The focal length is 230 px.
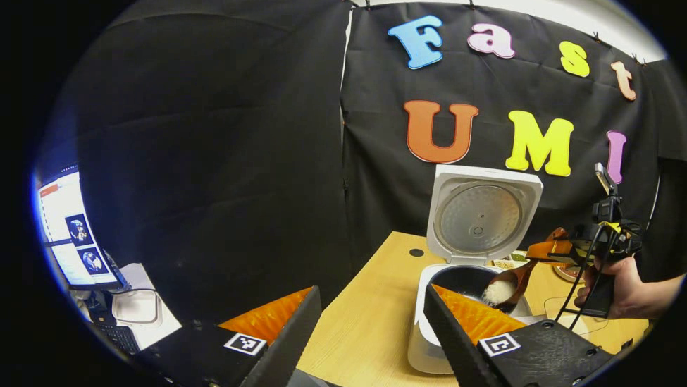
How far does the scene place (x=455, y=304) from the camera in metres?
0.104

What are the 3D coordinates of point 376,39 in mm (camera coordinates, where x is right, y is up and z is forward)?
(114, 813, 805)

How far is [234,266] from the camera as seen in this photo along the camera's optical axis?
64.7 centimetres

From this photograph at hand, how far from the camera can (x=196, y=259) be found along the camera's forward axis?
53.9 centimetres

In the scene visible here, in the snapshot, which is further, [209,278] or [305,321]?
[209,278]

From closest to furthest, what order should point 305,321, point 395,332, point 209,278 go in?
point 305,321 < point 395,332 < point 209,278

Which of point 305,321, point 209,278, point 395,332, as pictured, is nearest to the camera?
point 305,321

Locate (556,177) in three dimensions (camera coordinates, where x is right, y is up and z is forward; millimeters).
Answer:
(881, 76, 621)

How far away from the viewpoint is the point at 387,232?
1003 millimetres

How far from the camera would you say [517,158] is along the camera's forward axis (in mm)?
699

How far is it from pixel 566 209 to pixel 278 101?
1260 mm

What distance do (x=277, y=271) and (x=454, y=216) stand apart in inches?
26.69

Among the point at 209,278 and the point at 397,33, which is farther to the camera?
the point at 397,33

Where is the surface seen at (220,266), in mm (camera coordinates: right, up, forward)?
(-400, -257, 605)

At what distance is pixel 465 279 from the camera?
417mm

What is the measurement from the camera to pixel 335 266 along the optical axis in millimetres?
1053

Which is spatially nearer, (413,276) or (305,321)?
(305,321)

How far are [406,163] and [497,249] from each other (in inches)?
22.97

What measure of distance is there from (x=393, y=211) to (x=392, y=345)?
685 mm

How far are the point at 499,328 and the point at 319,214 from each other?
2.882 feet

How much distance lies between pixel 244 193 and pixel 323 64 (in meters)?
0.641

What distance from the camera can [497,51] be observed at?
59.6cm

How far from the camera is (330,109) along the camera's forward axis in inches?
34.55
